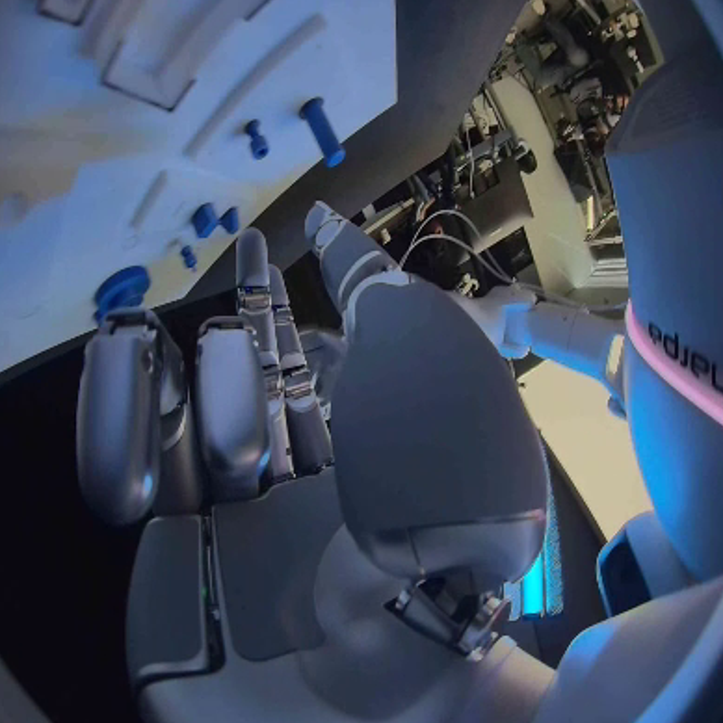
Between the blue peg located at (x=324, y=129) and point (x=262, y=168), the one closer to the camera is the blue peg located at (x=324, y=129).
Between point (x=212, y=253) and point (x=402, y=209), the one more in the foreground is point (x=212, y=253).
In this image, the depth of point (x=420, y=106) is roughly 10 inches.
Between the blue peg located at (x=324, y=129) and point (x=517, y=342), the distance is 19 inches.
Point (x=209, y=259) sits 11 inches from the camera.
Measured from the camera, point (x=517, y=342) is 18 inches away.
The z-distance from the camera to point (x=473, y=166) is 48 inches.
